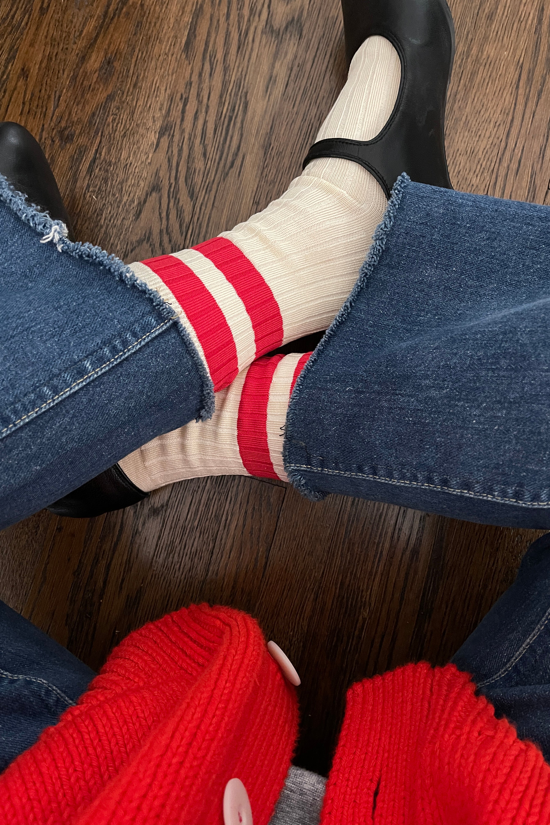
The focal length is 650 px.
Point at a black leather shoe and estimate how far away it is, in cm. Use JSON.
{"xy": [100, 496], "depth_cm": 42.0}
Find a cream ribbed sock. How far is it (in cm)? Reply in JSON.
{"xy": [289, 241], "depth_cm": 41.5}
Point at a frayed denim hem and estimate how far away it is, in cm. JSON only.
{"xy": [337, 321], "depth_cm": 37.3}
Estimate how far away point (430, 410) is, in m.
0.319
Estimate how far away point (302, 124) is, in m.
0.470
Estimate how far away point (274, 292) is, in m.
0.402
